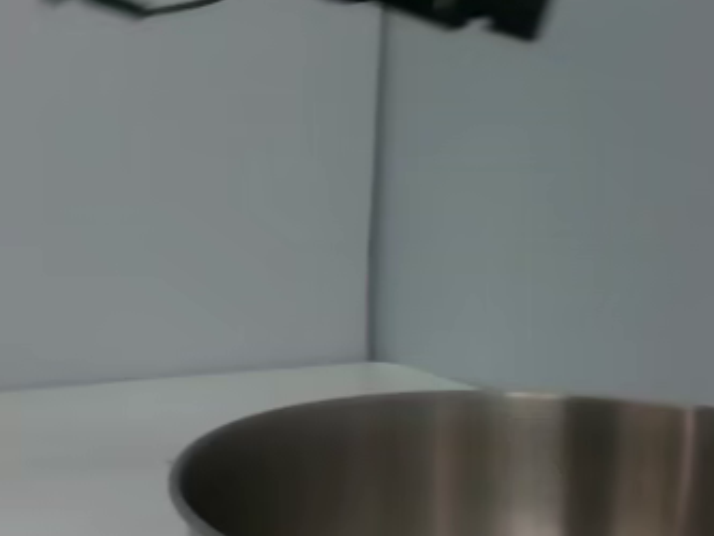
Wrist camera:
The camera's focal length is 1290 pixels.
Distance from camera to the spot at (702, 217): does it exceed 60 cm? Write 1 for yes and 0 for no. 1
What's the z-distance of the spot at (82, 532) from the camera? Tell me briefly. It's roughly 58.2 cm from the lens.
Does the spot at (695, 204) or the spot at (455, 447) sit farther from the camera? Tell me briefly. That's the spot at (695, 204).
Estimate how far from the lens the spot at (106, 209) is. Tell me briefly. That's 87.5 cm.
